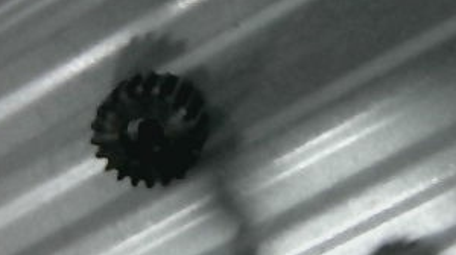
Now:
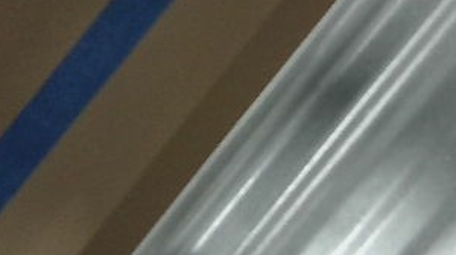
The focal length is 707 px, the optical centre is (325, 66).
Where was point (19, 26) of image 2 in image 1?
out of view
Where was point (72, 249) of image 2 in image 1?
out of view
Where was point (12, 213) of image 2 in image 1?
out of view
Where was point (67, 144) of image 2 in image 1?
out of view
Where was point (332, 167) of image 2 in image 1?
out of view
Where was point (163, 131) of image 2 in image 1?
out of view
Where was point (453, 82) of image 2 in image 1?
out of view
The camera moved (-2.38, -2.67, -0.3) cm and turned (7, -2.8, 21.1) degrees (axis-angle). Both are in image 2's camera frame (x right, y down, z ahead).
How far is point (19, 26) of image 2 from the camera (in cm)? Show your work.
Match in image 1: out of view, so can't triangulate
Estimated depth ≈ 14.6 cm
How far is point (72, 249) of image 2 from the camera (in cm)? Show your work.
Match in image 1: out of view, so can't triangulate
Estimated depth ≈ 15.1 cm
